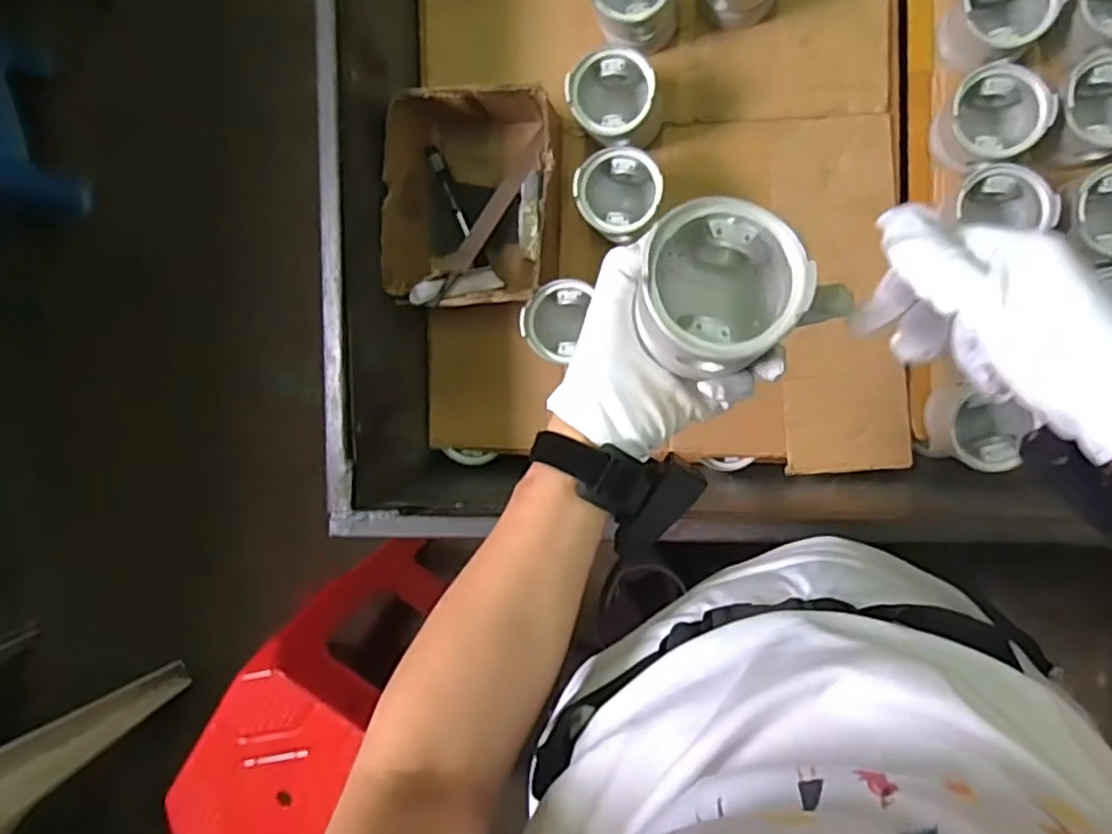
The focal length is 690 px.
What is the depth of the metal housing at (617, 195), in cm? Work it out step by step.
Endpoints: (617, 146), (617, 244)
Physical span ≈ 10.1 cm
Apparent span = 244 - 146 = 98 px
Distance from the camera = focal length · physical span / apparent span = 690 · 10.1 / 98 = 71.1 cm
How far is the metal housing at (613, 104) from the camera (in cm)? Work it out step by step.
Endpoints: (613, 47), (613, 145)
Physical span ≈ 10.1 cm
Apparent span = 145 - 47 = 98 px
Distance from the camera = focal length · physical span / apparent span = 690 · 10.1 / 98 = 71.1 cm
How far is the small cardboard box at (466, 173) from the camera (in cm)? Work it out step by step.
Endpoints: (468, 87), (468, 306)
Physical span ≈ 23.5 cm
Apparent span = 306 - 87 = 219 px
Distance from the camera = focal length · physical span / apparent span = 690 · 23.5 / 219 = 74.0 cm
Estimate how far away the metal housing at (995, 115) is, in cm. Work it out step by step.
Endpoints: (936, 116), (1057, 115)
Physical span ≈ 11.7 cm
Apparent span = √((1057 - 936)² + (116 - 115)²) = 121 px
Distance from the camera = focal length · physical span / apparent span = 690 · 11.7 / 121 = 66.7 cm
